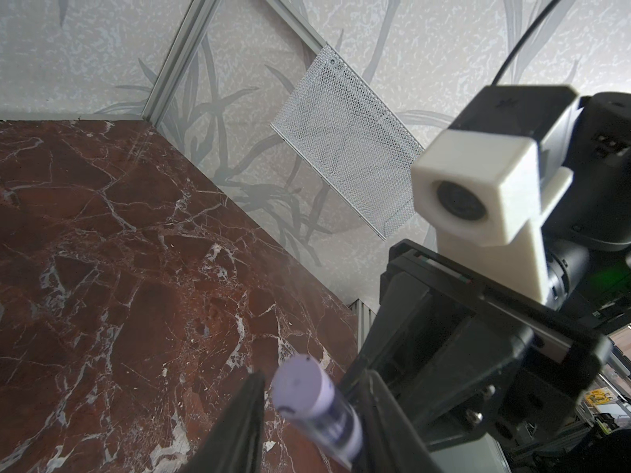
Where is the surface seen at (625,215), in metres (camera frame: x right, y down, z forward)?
(0.153, -0.010, 0.133)

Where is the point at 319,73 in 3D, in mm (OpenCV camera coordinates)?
(8, -302, 523)

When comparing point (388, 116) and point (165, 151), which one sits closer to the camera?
point (388, 116)

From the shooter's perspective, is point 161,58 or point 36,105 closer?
point 36,105

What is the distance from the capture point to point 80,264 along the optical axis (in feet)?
1.06

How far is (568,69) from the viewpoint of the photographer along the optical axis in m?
0.54

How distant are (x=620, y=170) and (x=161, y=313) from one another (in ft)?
1.44

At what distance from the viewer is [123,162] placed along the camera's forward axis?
488 mm

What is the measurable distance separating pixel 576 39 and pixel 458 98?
0.707 feet

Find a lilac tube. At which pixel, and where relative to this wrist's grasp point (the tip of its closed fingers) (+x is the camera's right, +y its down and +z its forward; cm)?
[311,393], offset (0.0, -0.9, -2.1)

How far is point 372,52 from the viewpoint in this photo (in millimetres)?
573

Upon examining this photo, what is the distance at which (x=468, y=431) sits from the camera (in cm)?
12.9

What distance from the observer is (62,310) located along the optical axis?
0.28 meters

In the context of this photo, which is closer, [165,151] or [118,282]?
[118,282]

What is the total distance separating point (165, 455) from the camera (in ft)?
0.87

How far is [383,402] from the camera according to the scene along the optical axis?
0.08 m

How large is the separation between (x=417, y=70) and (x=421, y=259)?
56.4 centimetres

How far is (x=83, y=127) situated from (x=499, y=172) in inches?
25.20
